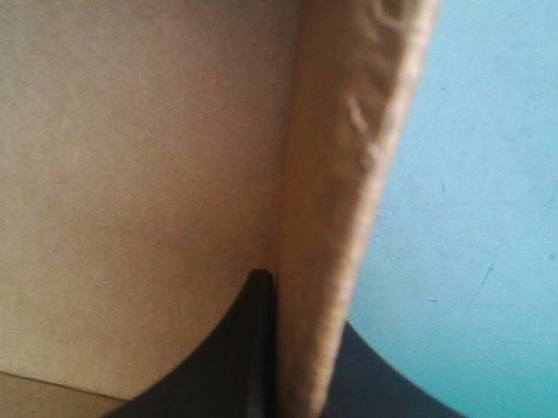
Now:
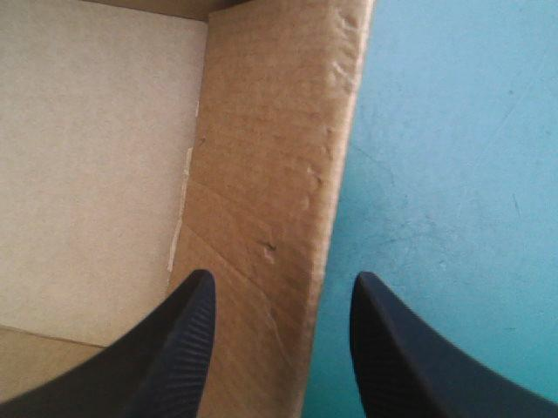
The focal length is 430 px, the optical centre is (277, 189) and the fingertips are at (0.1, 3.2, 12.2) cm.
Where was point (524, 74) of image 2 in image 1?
[455, 74]
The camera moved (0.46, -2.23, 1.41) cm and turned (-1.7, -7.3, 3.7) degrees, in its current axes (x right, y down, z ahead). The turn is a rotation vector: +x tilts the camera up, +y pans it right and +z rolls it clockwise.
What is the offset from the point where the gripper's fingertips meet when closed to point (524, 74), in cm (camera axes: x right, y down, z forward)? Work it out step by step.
Match in image 1: (455, 74)
Lens distortion: small
Corrected for the turn = (455, 74) rotated by (1.7, 7.3, -3.7) degrees = (516, 38)
Parallax in y = 38 - 74 = -36 px
Pixels from centre = 38 - 189 = -151 px
Depth = (focal length * move down - pixels from centre * move ahead) / parallax = (430 * (-2.23) - (-151) * 1.41) / (-36) = (-958.9 - (-212.91)) / (-36) = -745.99 / (-36) = 20.7 cm
Right of the camera: about 11.7 cm
Down from the camera: about -5.5 cm
From the fingertips = (right, down, depth) - fingertips = (11.7, -5.5, 20.7) - (0.1, 3.2, 12.2) = (11.6, -8.7, 8.5) cm
Between the fingers? no
